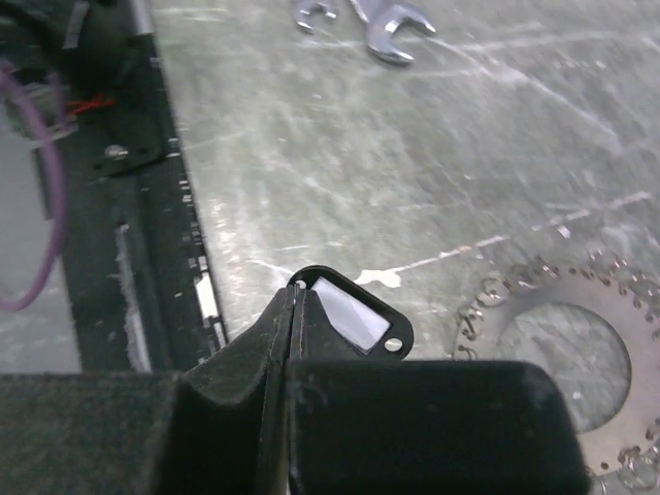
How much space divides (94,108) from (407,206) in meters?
0.27

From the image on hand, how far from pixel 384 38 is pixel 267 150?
0.12 meters

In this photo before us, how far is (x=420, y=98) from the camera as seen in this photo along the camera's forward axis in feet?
1.12

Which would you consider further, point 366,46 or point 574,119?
point 366,46

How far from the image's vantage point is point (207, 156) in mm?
358

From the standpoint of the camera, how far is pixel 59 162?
1.203ft

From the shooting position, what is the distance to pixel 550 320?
1.022 feet

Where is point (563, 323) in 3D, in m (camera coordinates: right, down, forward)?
(0.160, 0.052, 0.310)

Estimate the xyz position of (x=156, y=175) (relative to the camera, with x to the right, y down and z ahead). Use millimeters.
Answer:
(-142, -58, 359)

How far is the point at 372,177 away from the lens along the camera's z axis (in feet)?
1.11

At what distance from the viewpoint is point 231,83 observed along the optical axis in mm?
364

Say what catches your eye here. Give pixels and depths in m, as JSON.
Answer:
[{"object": "white label", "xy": [350, 315], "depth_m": 0.150}]

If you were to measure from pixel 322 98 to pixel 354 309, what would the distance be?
0.25 m

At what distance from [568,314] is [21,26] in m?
0.40

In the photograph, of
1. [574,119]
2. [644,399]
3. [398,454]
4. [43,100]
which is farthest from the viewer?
[43,100]

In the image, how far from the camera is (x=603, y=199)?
318 millimetres

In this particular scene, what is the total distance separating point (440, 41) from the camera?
1.139ft

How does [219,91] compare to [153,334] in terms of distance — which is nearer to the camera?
[153,334]
